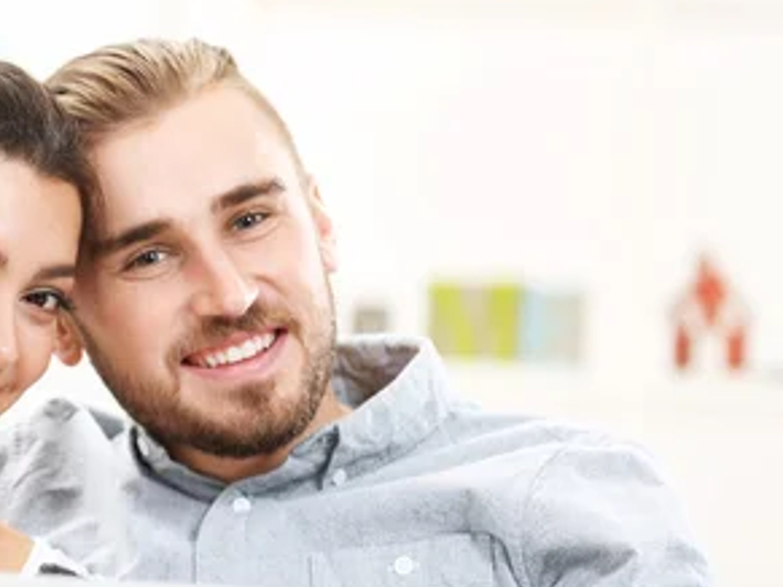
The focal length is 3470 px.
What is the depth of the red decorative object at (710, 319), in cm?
348.0
